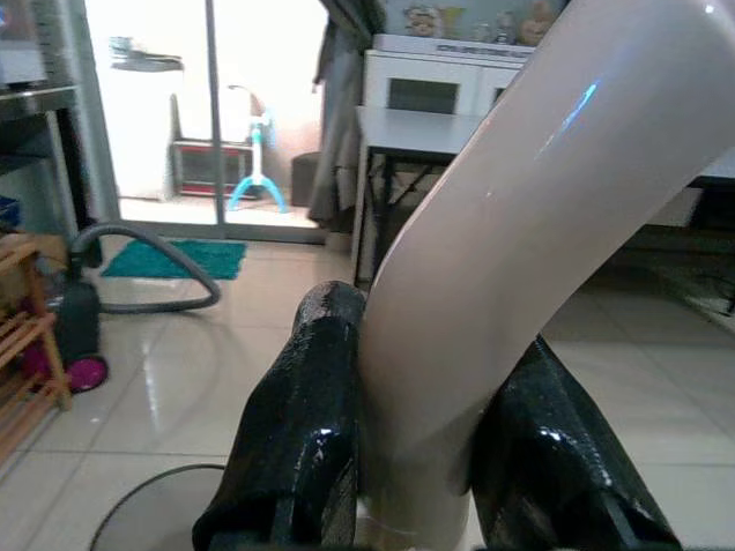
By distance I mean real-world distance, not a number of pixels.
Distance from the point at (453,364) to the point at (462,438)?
0.013 meters.
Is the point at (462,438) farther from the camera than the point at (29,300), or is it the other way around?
The point at (29,300).
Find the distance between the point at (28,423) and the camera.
0.986 meters.
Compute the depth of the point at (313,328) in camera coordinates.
0.067 meters.
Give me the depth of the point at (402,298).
0.061 meters.
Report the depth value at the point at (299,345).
0.064 meters.
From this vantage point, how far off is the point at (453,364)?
0.060 meters.
